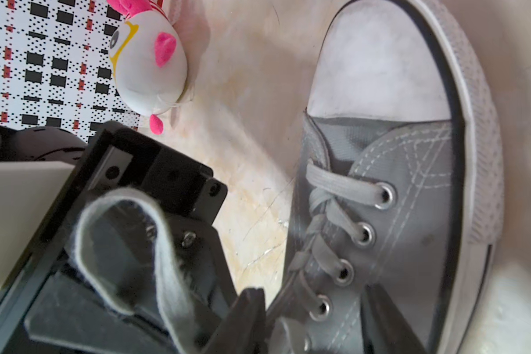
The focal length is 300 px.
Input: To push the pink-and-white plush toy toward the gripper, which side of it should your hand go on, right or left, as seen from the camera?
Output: Left
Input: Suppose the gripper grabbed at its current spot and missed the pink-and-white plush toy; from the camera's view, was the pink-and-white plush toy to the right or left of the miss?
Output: Left
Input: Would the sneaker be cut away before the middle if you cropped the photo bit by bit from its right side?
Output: Yes
